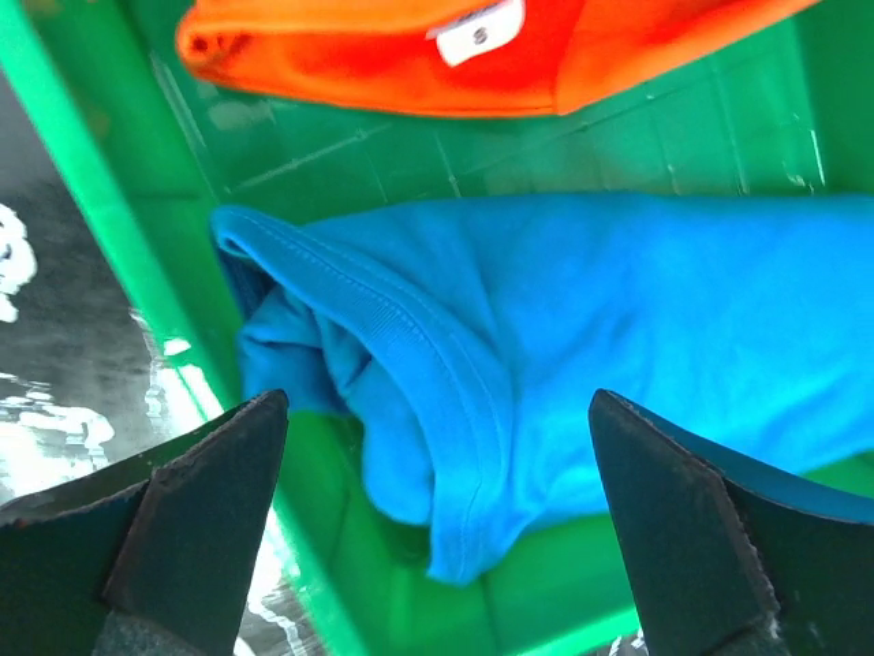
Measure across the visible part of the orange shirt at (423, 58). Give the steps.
Physical span ≈ 14.6 cm
Endpoints: (180, 58), (698, 58)
Apparent span = 698 − 180 = 518 px
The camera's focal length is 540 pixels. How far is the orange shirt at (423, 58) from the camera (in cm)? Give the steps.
Depth = focal length × physical span ÷ apparent span = 540 × 14.6 ÷ 518 = 15.2 cm
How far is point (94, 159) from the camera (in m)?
0.130
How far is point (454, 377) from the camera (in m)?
0.152
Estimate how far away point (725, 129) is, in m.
0.199
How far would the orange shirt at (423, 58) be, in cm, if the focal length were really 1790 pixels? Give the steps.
Depth = focal length × physical span ÷ apparent span = 1790 × 14.6 ÷ 518 = 50.5 cm
